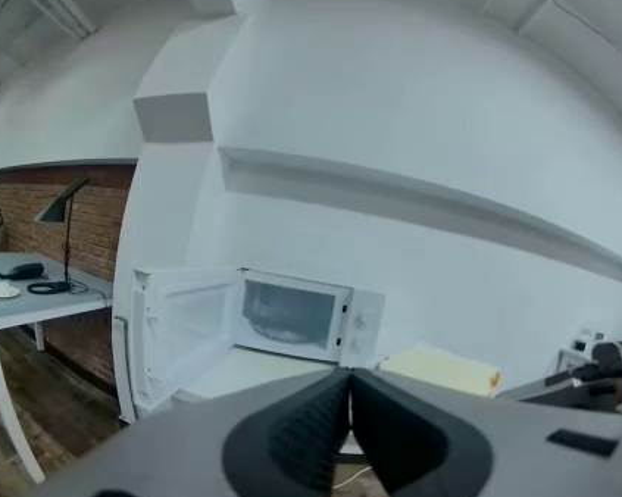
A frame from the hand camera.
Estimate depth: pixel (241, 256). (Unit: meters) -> 1.025
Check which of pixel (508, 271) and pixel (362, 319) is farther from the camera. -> pixel (508, 271)
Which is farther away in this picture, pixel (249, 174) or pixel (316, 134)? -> pixel (249, 174)
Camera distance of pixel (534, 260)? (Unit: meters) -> 0.880
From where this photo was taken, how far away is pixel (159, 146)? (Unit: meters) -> 0.912
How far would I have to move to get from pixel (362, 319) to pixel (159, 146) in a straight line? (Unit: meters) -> 1.124
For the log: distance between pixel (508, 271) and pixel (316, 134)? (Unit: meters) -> 1.185
